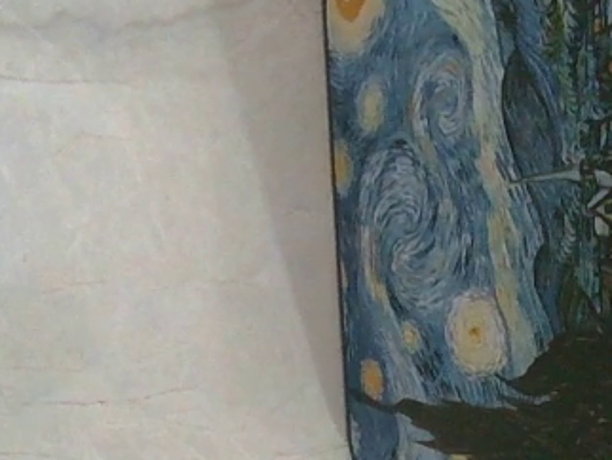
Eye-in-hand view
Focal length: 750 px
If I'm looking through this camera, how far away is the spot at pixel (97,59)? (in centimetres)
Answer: 21.7 centimetres.
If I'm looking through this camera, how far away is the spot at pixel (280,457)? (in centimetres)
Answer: 24.3 centimetres.
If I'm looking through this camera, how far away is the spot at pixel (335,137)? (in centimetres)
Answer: 24.6 centimetres.
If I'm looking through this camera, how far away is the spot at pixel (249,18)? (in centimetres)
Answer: 23.7 centimetres.
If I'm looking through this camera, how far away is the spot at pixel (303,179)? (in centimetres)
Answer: 24.5 centimetres.
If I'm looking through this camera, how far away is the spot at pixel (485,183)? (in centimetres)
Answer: 18.3 centimetres.
